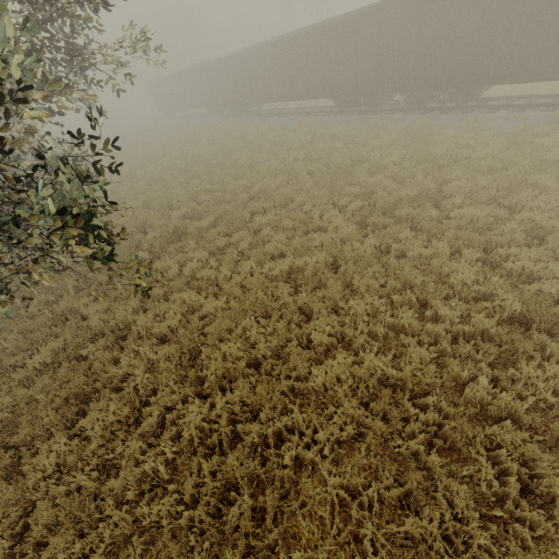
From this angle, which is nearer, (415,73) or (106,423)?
(106,423)

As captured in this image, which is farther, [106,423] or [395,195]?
[395,195]

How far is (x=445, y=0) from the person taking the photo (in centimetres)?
1173

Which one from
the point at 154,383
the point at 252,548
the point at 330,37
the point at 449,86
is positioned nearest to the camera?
the point at 252,548

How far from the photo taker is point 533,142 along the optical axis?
10148 mm

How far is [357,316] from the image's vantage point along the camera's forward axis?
17.7 ft

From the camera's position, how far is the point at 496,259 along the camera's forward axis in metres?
6.25

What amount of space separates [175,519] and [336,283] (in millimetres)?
4928

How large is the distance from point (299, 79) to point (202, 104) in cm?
1624

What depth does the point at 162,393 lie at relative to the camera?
4965 mm

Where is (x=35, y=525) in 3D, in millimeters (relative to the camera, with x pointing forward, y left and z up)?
(3916, 3420, -3445)

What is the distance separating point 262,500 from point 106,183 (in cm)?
519

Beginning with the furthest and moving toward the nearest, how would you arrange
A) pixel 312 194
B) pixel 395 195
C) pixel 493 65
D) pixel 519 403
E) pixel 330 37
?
pixel 330 37
pixel 493 65
pixel 312 194
pixel 395 195
pixel 519 403

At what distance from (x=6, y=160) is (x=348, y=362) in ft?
28.6

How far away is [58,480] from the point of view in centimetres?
445

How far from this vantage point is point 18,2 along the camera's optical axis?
5117mm

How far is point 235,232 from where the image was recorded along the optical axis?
9297mm

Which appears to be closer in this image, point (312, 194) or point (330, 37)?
point (312, 194)

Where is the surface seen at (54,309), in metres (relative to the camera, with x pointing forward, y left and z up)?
(7.43, 5.98, -0.80)

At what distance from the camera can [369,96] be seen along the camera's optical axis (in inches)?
663

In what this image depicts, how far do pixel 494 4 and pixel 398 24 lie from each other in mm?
4049

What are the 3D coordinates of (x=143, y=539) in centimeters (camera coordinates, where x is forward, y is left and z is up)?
(358, 174, -332)

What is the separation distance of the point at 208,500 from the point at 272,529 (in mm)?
914
